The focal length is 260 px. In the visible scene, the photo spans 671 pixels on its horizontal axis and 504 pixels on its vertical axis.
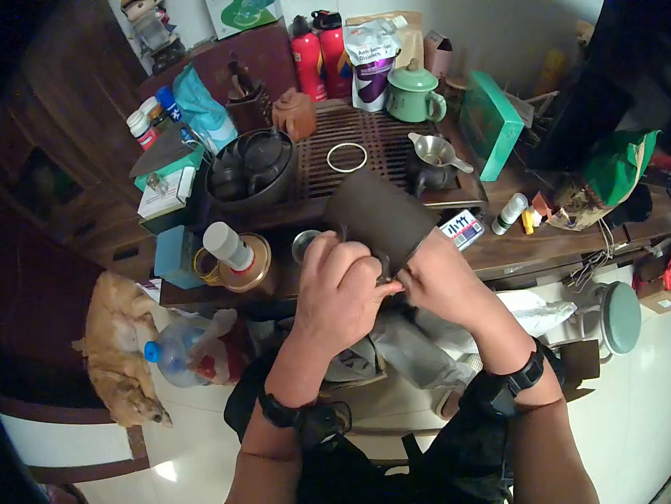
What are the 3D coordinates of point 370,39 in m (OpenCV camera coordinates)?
(0.049, -0.372, 0.337)

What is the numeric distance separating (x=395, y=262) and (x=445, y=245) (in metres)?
0.050

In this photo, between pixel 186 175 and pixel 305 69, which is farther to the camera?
pixel 305 69

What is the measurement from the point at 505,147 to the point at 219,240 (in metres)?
0.488

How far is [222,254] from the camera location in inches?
13.16

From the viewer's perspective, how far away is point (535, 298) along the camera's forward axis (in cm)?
49.8

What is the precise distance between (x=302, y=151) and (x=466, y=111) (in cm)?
36.6

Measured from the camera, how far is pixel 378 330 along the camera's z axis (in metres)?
0.598

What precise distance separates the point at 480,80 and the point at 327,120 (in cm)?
32.8

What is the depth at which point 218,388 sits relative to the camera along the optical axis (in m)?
0.624

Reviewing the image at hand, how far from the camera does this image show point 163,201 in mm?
411

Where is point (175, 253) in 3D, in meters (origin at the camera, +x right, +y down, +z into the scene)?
(-0.297, 0.000, 0.411)

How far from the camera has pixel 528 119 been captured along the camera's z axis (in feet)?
1.461

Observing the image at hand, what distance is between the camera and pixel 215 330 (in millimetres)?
533

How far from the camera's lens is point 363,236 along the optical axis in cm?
23.6

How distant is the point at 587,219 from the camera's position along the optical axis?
0.315 meters

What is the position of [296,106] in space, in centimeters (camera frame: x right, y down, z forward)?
(-7.8, -26.7, 42.0)

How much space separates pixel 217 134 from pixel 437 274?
1.494 ft

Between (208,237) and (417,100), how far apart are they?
42.1 cm
